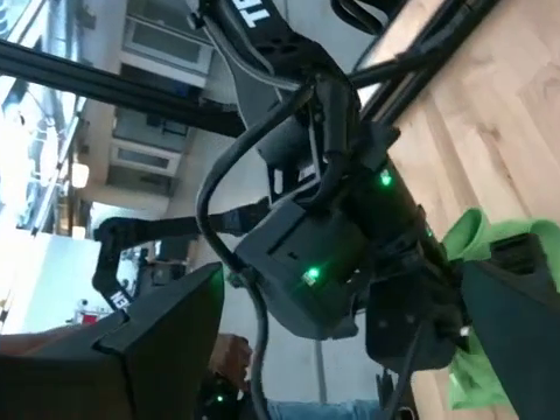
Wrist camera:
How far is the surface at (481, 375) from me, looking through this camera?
29.6 centimeters

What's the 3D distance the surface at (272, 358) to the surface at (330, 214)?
297.3 centimeters

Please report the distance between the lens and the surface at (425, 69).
52.9 centimeters

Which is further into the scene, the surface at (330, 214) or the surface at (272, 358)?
the surface at (272, 358)

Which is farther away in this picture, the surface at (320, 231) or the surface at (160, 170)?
the surface at (160, 170)

